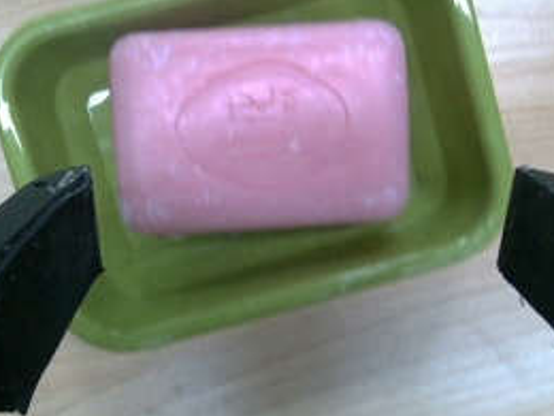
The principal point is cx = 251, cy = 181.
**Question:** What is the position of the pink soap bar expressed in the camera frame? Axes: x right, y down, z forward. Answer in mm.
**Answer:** (2, -14, 111)

